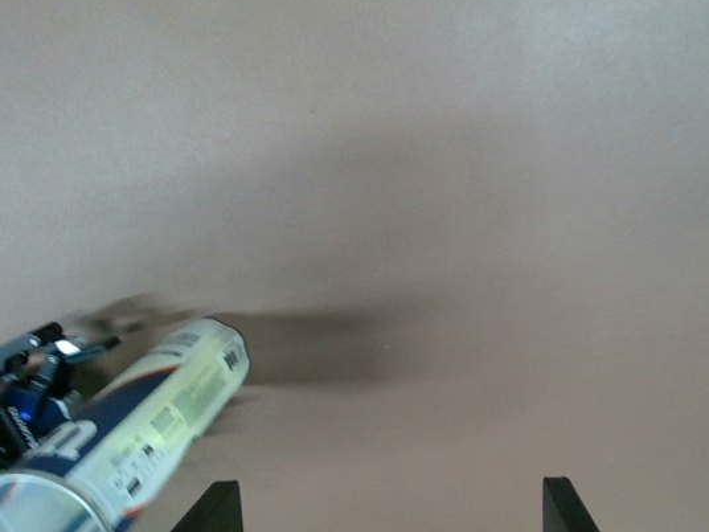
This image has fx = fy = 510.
1. From the wrist cam's point of view, where is the can at <74, 491> relative to the gripper's aim, horizontally and vertically? Use a full sentence.
In its own frame, the gripper should go toward the can at <74, 491> by 17.5 cm left and 5.3 cm down.
2. How far is the can at <74, 491> beyond where the jaws currently end, along the gripper axis? Use a full sentence.
The along-axis distance from the fingertips to the can at <74, 491> works out to 10.1 cm.
